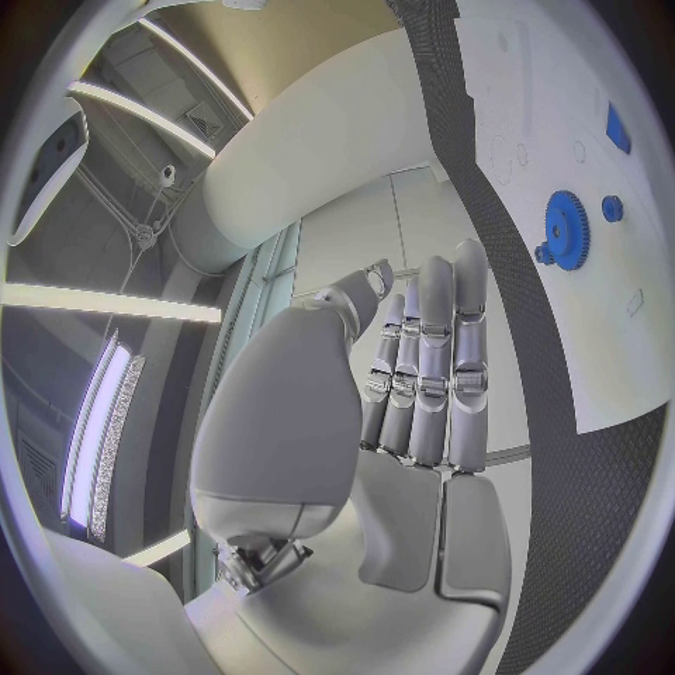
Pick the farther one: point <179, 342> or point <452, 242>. That's point <179, 342>.
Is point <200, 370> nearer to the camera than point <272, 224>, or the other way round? Point <200, 370> is closer to the camera.
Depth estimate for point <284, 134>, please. It's 83.2 cm away.
